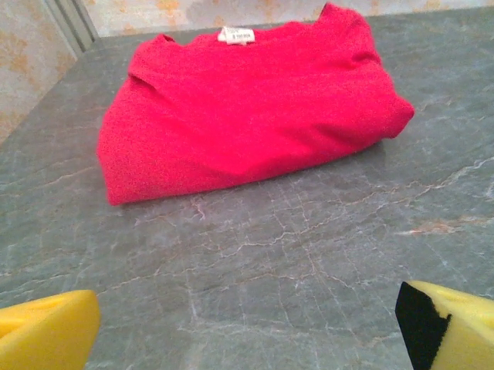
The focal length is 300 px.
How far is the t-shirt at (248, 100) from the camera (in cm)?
21.8
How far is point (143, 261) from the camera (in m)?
0.20
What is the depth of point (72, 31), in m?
0.45
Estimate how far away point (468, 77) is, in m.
0.27
